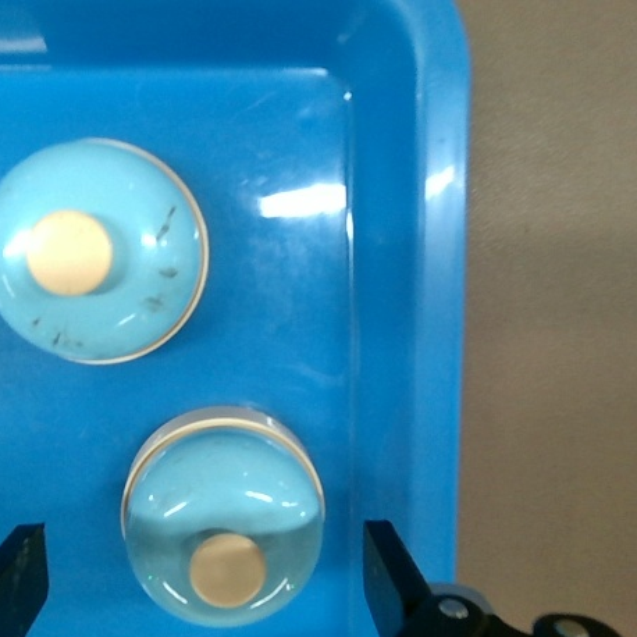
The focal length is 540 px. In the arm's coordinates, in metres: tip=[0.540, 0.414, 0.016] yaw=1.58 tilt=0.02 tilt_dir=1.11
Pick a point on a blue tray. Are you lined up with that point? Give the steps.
Blue tray: pixel (309, 118)
Spot straight below the gripper: (204, 531)
Offset right in the picture ≈ 0.035 m
Offset up in the picture ≈ 0.125 m
Picture right, in the arm's axes = (cos(yaw), sin(yaw)) = (cos(1.58), sin(1.58)) = (-0.009, 1.000)
Picture up, in the arm's axes = (-sin(yaw), cos(yaw)) = (-1.000, -0.009)
Move = offset right × picture right + offset up × picture up = 0.035 × (-0.009, 1.000) + 0.125 × (-1.000, -0.009) = (-0.125, 0.034) m
Target = tip + move = (0.540, 0.414) + (-0.125, 0.034) = (0.415, 0.448) m
Length of the move = √((-0.125)² + 0.034²) = 0.130 m
Lined up (within 0.02 m)? 0.130 ≥ 0.02, so no
